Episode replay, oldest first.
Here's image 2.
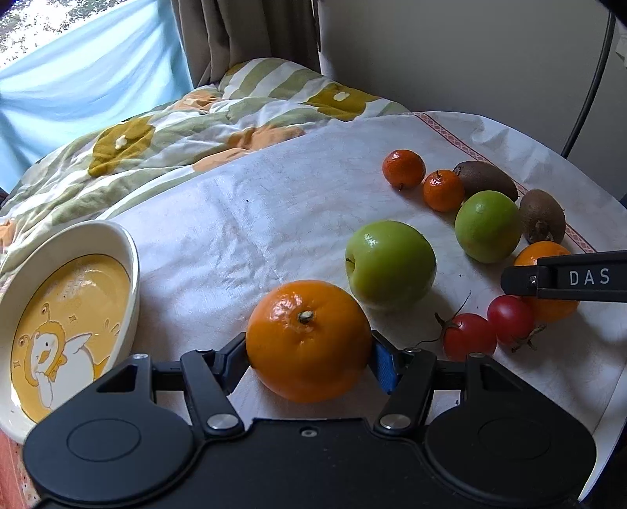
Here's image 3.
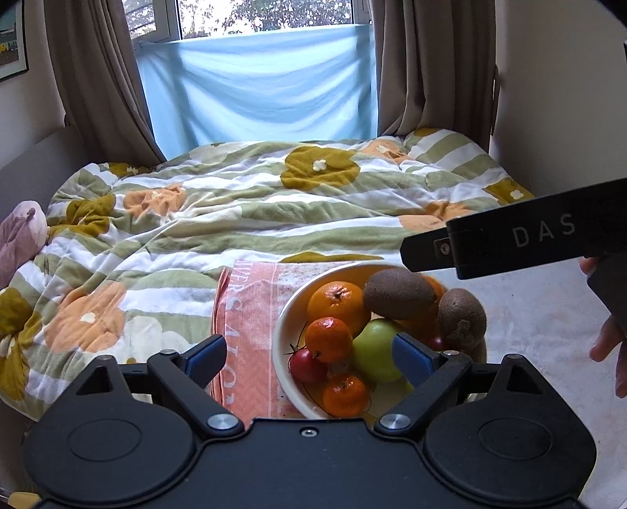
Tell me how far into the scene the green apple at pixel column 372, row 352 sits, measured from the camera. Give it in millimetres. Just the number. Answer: 223
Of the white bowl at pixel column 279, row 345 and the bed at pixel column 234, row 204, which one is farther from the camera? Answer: bed
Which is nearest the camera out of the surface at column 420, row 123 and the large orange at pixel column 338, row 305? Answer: large orange at pixel column 338, row 305
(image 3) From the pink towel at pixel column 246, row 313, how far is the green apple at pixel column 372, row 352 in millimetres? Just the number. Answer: 156
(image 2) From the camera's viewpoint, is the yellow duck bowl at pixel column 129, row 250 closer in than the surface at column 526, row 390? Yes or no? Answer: no
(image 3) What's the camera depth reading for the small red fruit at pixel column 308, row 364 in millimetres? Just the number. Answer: 237
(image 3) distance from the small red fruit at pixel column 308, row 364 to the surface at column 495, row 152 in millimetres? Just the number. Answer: 1513
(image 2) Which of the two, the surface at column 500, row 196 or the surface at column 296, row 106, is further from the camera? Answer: surface at column 296, row 106
